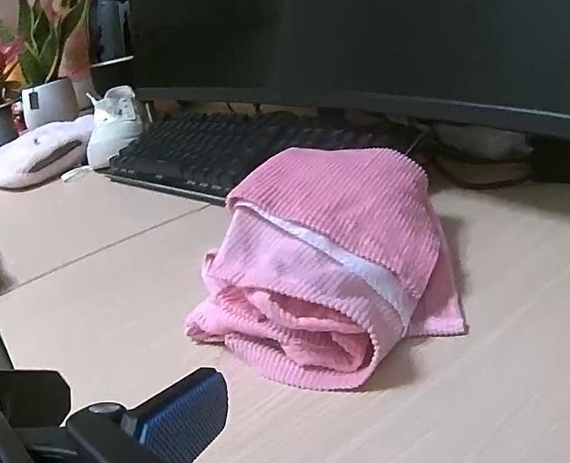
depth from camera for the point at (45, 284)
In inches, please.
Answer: 19.4 inches
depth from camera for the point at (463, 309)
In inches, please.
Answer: 13.4 inches
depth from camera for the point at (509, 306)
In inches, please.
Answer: 13.1 inches
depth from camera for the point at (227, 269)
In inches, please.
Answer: 12.7 inches
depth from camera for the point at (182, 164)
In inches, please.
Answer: 25.6 inches
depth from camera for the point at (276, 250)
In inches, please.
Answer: 12.9 inches
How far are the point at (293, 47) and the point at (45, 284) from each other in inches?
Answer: 13.1 inches
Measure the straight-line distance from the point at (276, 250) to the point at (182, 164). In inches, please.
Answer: 14.0 inches
